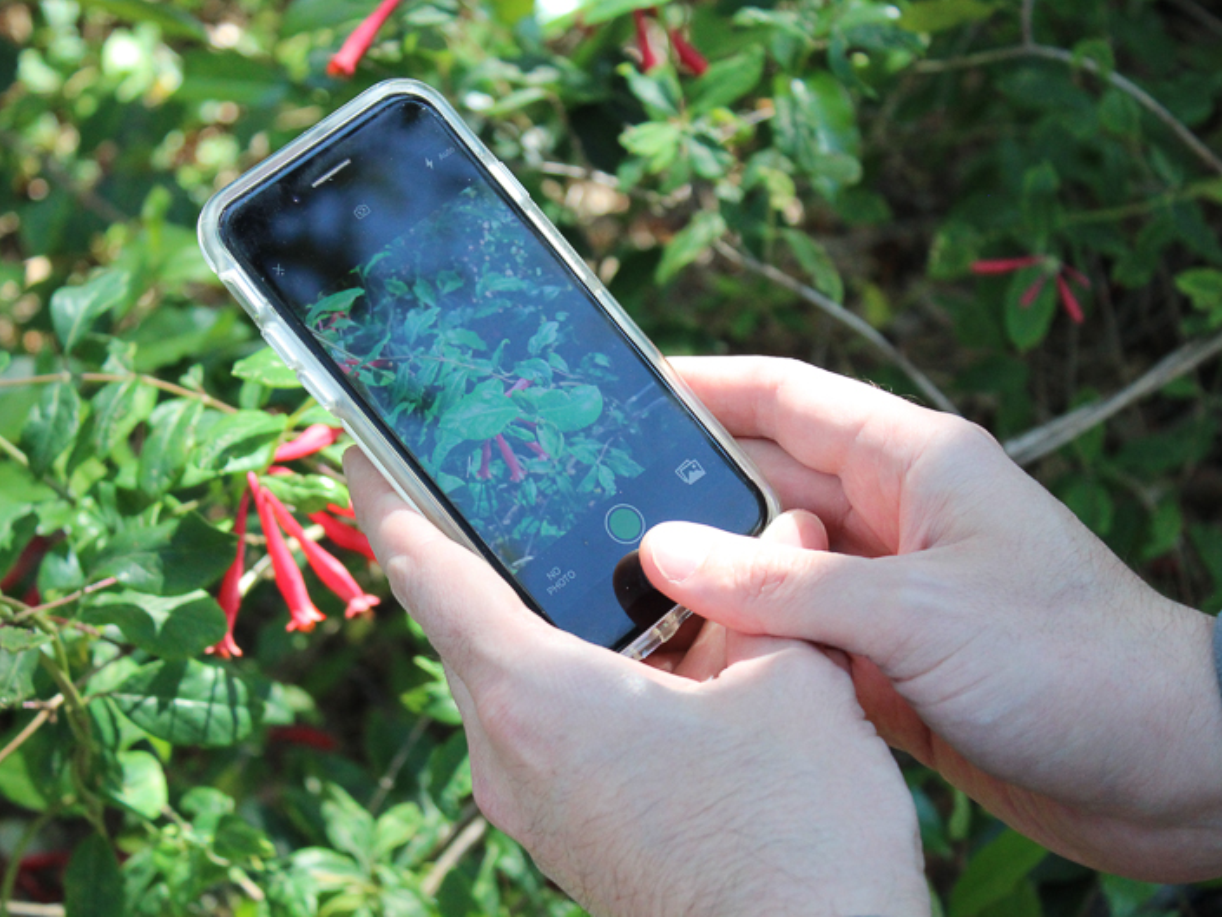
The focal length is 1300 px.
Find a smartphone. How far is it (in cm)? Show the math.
Pixel: (479, 356)
Edge pixels: (287, 148), (683, 617)
Apparent size = sqrt((683 - 287)^2 + (617 - 148)^2) = 614 px
Actual size ≈ 13.8 cm
Depth = focal length * actual size / apparent size = 1300 * 13.8 / 614 = 29.2 cm
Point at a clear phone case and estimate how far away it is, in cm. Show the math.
Pixel: (342, 398)
Edge pixels: (243, 174), (769, 518)
Apparent size = sqrt((769 - 243)^2 + (518 - 174)^2) = 628 px
Actual size ≈ 13.7 cm
Depth = focal length * actual size / apparent size = 1300 * 13.7 / 628 = 28.4 cm
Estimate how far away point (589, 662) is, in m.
0.248
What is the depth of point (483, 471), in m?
0.291
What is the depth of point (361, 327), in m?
0.290
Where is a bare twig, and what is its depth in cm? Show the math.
Pixel: (844, 320)
Edge pixels: (719, 242), (957, 407)
Apparent size = sqrt((957 - 719)^2 + (407 - 242)^2) = 290 px
Actual size ≈ 8.8 cm
Depth = focal length * actual size / apparent size = 1300 * 8.8 / 290 = 39.4 cm
